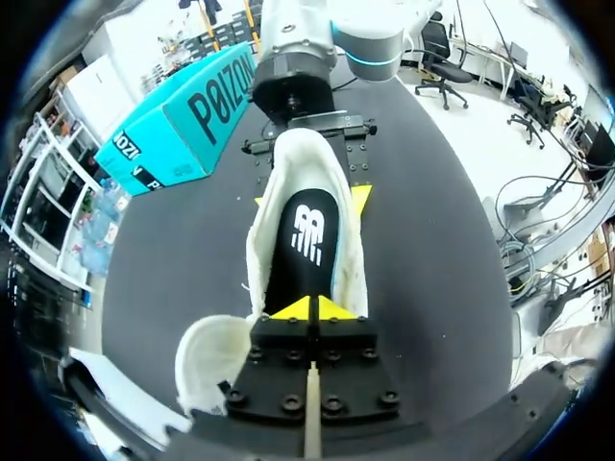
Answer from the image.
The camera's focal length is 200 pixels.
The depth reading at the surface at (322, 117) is 17.8 centimetres.
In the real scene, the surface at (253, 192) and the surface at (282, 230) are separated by 11.6 centimetres, point to point.
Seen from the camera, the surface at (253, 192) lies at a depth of 27.7 centimetres.
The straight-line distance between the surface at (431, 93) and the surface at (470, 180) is 237.7 centimetres.
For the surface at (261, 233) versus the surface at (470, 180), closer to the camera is the surface at (261, 233).
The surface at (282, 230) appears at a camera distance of 19.0 centimetres.
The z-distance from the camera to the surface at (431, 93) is 167.6 centimetres.
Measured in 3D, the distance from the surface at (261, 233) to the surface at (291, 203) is 5.8 centimetres.
